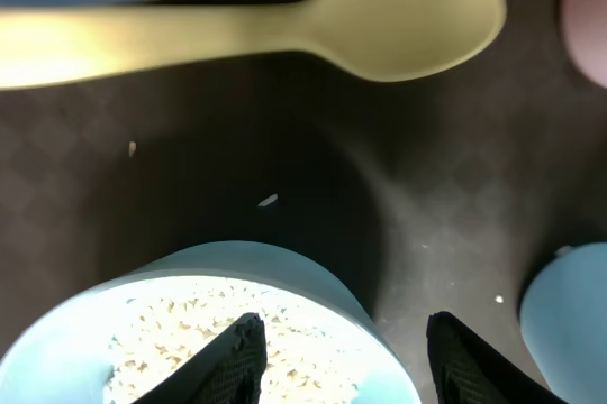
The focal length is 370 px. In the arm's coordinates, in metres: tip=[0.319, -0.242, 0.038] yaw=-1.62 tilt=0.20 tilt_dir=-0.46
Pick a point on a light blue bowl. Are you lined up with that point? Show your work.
Light blue bowl: at (54, 366)
Going straight down, the gripper lands at: (333, 275)
Gap right in the picture ≈ -0.084 m
Gap up in the picture ≈ -0.019 m
Picture right, in the arm's axes = (cos(yaw), sin(yaw)) = (cos(-1.62), sin(-1.62)) = (-0.049, -0.999)
Picture up, in the arm's axes = (-sin(yaw), cos(yaw)) = (0.999, -0.049)
Move = gap right * picture right + gap up * picture up = -0.084 * (-0.049, -0.999) + (-0.019) * (0.999, -0.049) = (-0.015, 0.085) m
New position = tip + move = (0.319, -0.242) + (-0.015, 0.085) = (0.304, -0.157) m
Distance to move = sqrt((-0.015)^2 + 0.085^2) = 0.086 m
Lined up (within 0.02 m)? 0.086 >= 0.02, so no
